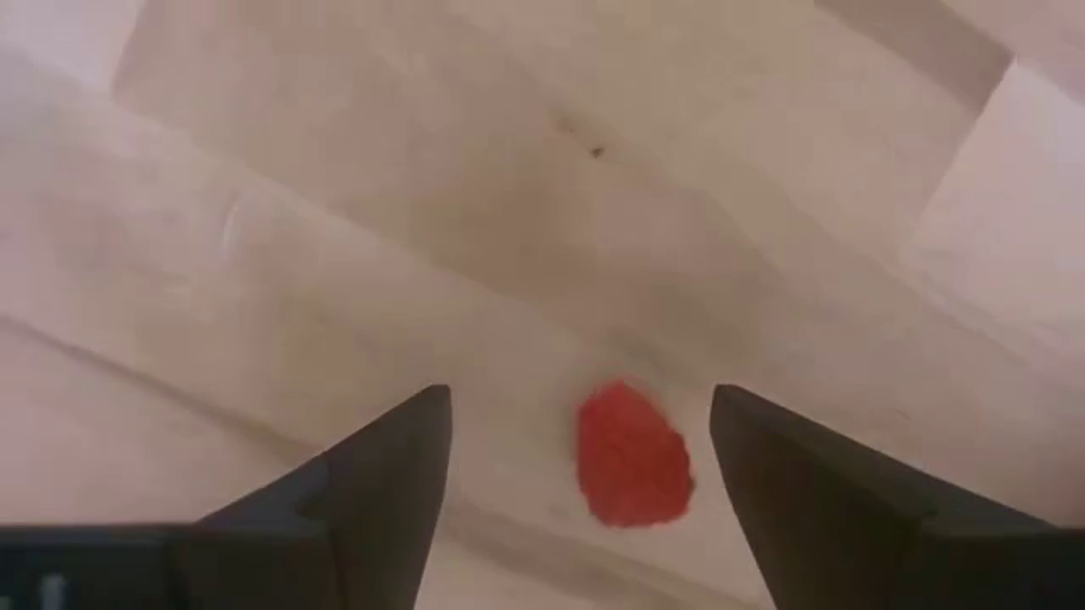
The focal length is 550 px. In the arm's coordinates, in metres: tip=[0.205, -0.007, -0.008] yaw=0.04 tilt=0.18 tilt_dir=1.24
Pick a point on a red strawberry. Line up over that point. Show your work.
Red strawberry: at (631, 448)
Going straight down, the gripper lands at: (579, 378)
Error right in the picture ≈ 0.011 m
Error up in the picture ≈ -0.014 m
Picture right, in the arm's axes = (cos(yaw), sin(yaw)) = (cos(0.04), sin(0.04)) = (0.999, 0.040)
Picture up, in the arm's axes = (-sin(yaw), cos(yaw)) = (-0.040, 0.999)
Move = error right · picture right + error up · picture up = 0.011 · (0.999, 0.040) + (-0.014) · (-0.040, 0.999) = (0.012, -0.014) m
Goal = tip + move = (0.205, -0.007) + (0.012, -0.014) = (0.217, -0.021) m
Length of the move = √(0.012² + (-0.014)²) = 0.018 m
Lined up already (within 0.02 m)? 0.018 < 0.02, so yes
